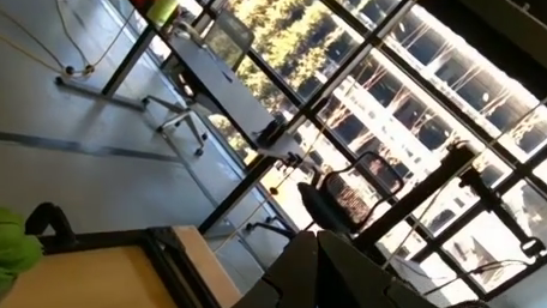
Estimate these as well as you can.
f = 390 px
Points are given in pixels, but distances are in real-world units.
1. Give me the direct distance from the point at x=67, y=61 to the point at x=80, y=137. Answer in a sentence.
From the point at x=67, y=61 to the point at x=80, y=137 it is 96.6 centimeters.
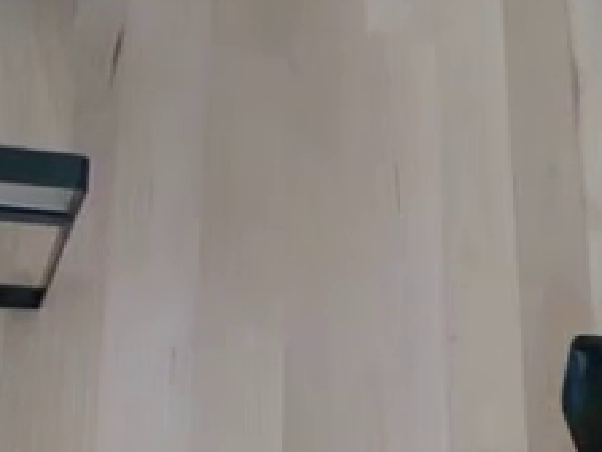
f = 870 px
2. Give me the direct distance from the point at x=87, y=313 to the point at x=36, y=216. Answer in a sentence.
From the point at x=87, y=313 to the point at x=36, y=216 it is 14.9 centimeters.
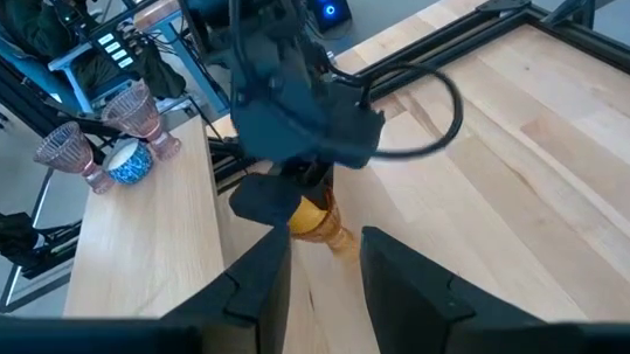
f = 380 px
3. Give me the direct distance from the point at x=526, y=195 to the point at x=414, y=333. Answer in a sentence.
From the point at x=526, y=195 to the point at x=414, y=333 it is 43.6 centimeters.
